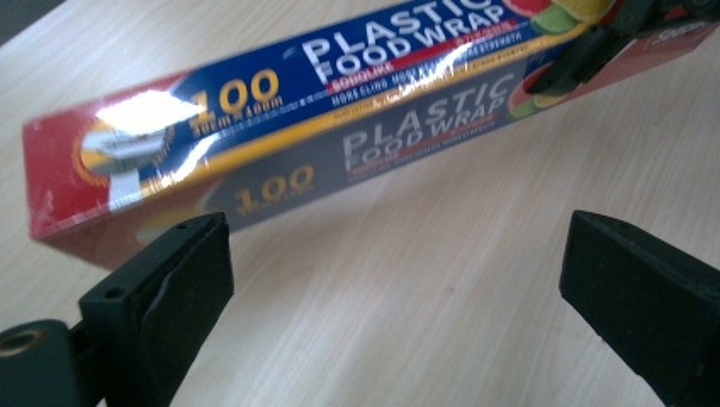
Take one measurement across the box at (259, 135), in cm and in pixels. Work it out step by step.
Real size ≈ 22.7 cm
Opposite edges: (29, 207), (580, 35)
Size in pixels = √((580 − 29)² + (207 − 35)²) = 577 px
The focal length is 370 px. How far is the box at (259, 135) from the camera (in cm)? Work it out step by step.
Distance from the camera = focal length × real size ÷ size in pixels = 370 × 22.7 ÷ 577 = 14.6 cm
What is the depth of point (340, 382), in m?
0.220
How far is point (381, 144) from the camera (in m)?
0.166
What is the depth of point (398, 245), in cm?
25.4
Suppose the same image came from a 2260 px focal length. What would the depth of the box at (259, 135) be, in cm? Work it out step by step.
Distance from the camera = focal length × real size ÷ size in pixels = 2260 × 22.7 ÷ 577 = 88.9 cm
